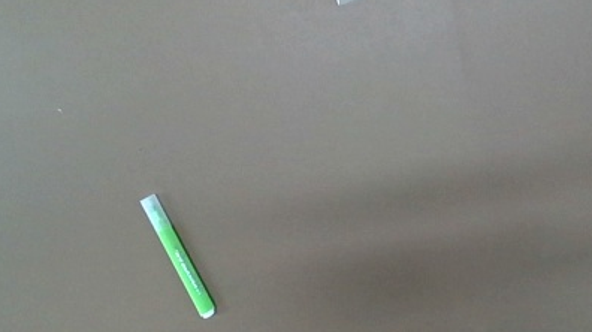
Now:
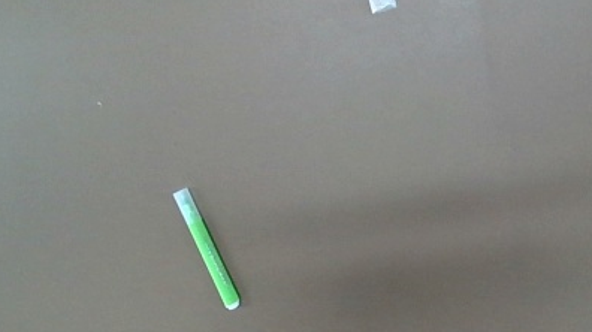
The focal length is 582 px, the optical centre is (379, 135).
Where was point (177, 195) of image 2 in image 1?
[144, 202]
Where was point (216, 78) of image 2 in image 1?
[179, 79]
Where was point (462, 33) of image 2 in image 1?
[433, 22]
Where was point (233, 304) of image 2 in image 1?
[208, 312]
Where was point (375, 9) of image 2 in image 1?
[341, 0]
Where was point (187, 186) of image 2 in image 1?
[154, 192]
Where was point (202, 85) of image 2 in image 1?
[165, 87]
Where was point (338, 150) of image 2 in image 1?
[309, 149]
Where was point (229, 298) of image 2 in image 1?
[204, 306]
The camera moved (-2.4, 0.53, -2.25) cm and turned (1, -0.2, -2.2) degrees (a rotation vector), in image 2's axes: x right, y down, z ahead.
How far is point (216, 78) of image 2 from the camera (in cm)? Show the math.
Same point in image 1: (179, 79)
Lens distortion: small
Corrected for the turn = (179, 79) rotated by (-1, 0.2, 2.2) degrees = (184, 82)
Disparity in x = 184 - 216 = -32 px
Pixels from centre = 184 - 379 = -195 px
Depth = (focal length * move right - pixels from centre * move ahead) / disparity = (582 * (-2.4) - (-195) * (-2.25)) / (-32) = (-1396.8 - 438.75) / (-32) = -1835.55 / (-32) = 57.4 cm
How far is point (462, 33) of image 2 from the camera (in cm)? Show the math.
Same point in image 1: (433, 22)
Lens distortion: small
Corrected for the turn = (433, 22) rotated by (-1, 0.2, 2.2) degrees = (439, 35)
Disparity in x = 439 - 462 = -23 px
Pixels from centre = 439 - 379 = 60 px
Depth = (focal length * move right - pixels from centre * move ahead) / disparity = (582 * (-2.4) - 60 * (-2.25)) / (-23) = (-1396.8 - (-135)) / (-23) = -1261.8 / (-23) = 54.9 cm
